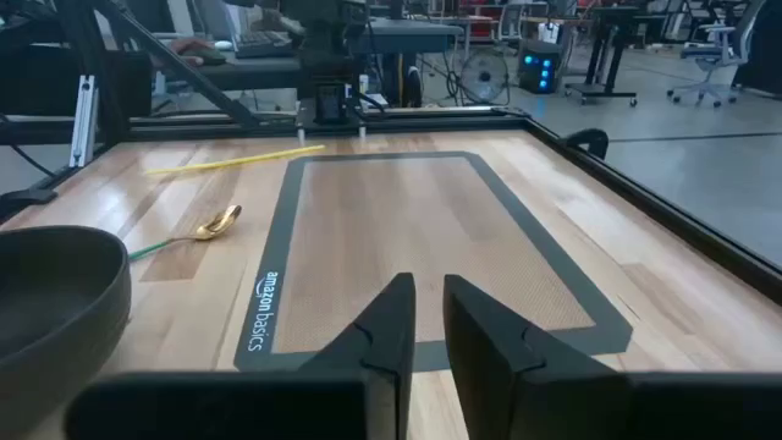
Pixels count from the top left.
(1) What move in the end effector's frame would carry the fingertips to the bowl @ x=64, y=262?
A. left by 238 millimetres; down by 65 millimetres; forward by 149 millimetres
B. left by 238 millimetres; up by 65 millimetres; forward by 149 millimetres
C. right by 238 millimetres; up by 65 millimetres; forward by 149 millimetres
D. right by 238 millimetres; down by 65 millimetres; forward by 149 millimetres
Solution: A
